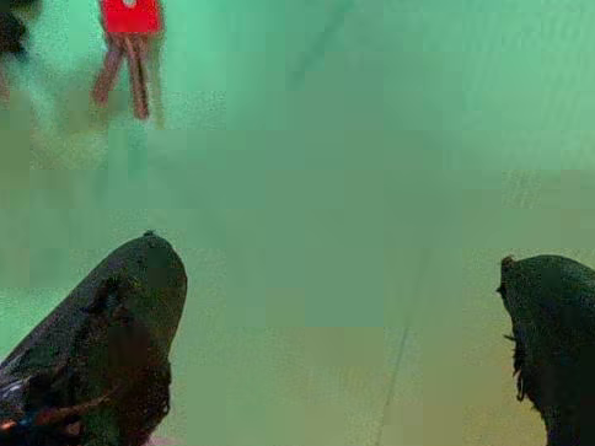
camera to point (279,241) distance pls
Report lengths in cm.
Somewhere near 19.3 cm.
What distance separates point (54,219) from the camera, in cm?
It's about 24.9 cm away.
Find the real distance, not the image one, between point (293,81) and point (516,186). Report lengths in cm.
Around 7.8 cm.
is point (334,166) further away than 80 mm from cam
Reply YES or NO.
YES
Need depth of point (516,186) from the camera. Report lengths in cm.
About 14.7 cm from the camera.
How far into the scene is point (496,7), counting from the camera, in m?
The depth is 0.132 m.
